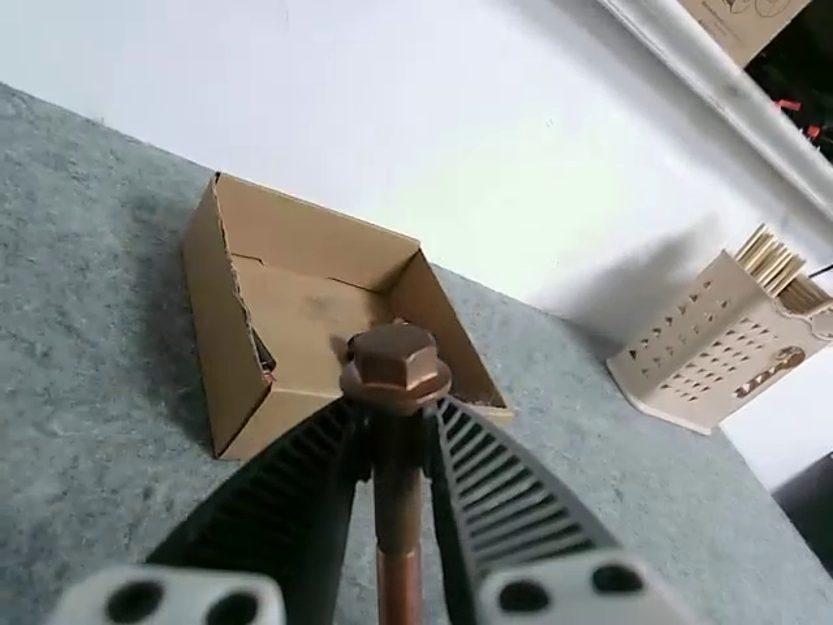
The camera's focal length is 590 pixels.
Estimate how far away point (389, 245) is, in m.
0.402
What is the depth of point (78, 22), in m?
0.342
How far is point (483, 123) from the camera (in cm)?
45.8
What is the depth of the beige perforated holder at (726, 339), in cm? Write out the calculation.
Physical size: about 15.8 cm
Opposite edges: (651, 414), (774, 298)
Size in the image = sqrt((774 - 651)^2 + (414 - 298)^2) = 169 px
Depth = focal length * physical size / size in the image = 590 * 15.8 / 169 = 55.2 cm
